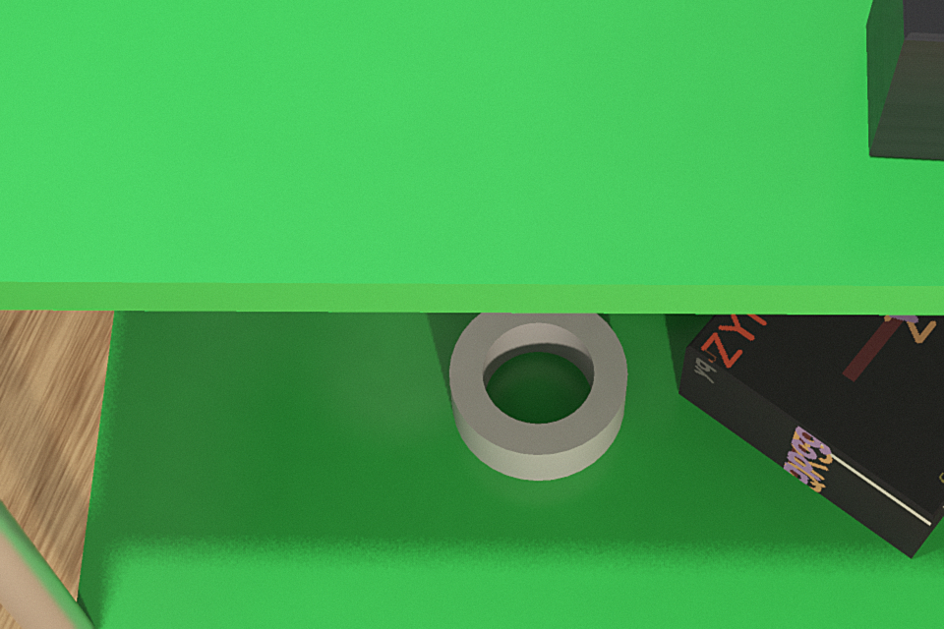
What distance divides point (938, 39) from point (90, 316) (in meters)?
0.572

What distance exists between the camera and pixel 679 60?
32.3 centimetres

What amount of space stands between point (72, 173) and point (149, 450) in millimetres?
217

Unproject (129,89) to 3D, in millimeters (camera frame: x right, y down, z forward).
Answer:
(-62, -41, 324)

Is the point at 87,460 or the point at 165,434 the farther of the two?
the point at 87,460

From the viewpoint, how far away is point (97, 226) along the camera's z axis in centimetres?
31.1

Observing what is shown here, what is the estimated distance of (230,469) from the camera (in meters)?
0.518

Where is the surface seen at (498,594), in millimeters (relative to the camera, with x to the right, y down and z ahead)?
(7, 78, 498)

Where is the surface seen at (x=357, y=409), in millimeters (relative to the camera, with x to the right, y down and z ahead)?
(-34, 28, 526)

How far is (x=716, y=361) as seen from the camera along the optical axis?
49.3 centimetres

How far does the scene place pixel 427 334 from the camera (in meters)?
0.536

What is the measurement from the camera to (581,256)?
30.5cm

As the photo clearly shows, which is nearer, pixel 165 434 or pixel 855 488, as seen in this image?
pixel 855 488

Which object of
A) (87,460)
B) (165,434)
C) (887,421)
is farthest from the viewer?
(87,460)

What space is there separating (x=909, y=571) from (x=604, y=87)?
23.2cm

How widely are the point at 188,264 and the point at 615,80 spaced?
0.273ft

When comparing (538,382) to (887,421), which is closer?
(887,421)

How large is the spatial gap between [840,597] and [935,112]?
22.8 centimetres

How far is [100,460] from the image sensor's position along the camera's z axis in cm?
52.1

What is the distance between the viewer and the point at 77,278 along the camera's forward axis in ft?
1.004

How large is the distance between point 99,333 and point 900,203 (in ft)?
1.775

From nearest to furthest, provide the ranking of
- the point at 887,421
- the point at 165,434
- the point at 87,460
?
the point at 887,421 < the point at 165,434 < the point at 87,460

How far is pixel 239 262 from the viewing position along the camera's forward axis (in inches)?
12.06
